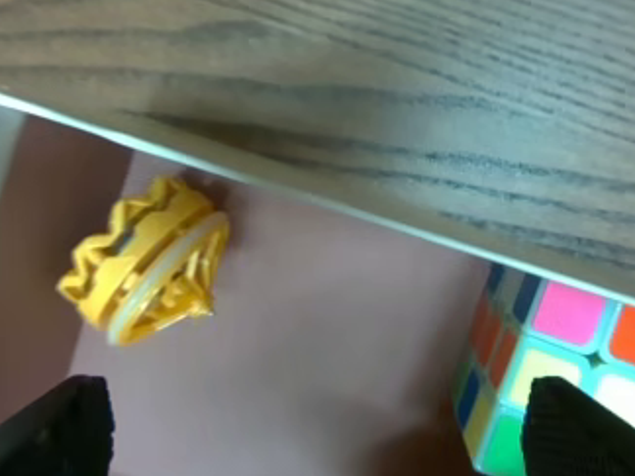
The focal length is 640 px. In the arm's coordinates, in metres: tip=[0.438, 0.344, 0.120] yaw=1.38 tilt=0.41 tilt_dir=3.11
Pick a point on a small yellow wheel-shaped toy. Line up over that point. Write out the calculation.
Small yellow wheel-shaped toy: pixel (140, 279)
Spot straight below the gripper: (333, 271)
Gap right in the image ≈ -0.052 m
Gap up in the image ≈ 0.005 m
Image right, in the arm's axes = (cos(yaw), sin(yaw)) = (cos(1.38), sin(1.38)) = (0.190, 0.982)
Image up, in the arm's axes = (-sin(yaw), cos(yaw)) = (-0.982, 0.190)
Move = gap right × image right + gap up × image up = -0.052 × (0.190, 0.982) + 0.005 × (-0.982, 0.190) = (-0.015, -0.050) m
Goal = tip + move = (0.438, 0.344) + (-0.015, -0.050) = (0.423, 0.294) m
Distance to move = √((-0.015)² + (-0.050)²) = 0.052 m
Lined up to begin with (within 0.02 m)? 0.052 ≥ 0.02, so no
